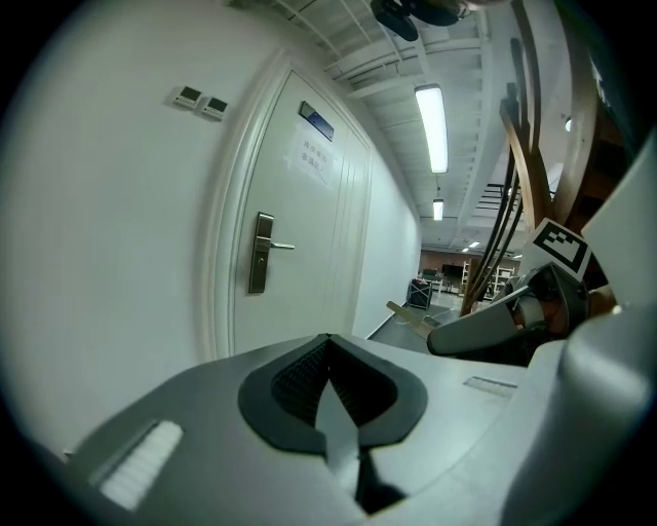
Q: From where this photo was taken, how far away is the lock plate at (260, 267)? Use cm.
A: In this image, the depth of the lock plate at (260, 267) is roughly 59.5 cm.
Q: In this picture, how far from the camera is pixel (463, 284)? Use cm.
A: Pixel (463, 284) appears at a camera distance of 365.8 cm.
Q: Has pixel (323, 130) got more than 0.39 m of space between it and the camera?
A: yes
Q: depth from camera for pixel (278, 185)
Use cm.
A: From the viewpoint of this photo, pixel (278, 185) is 61.1 cm away.
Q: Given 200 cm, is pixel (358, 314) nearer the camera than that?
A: yes
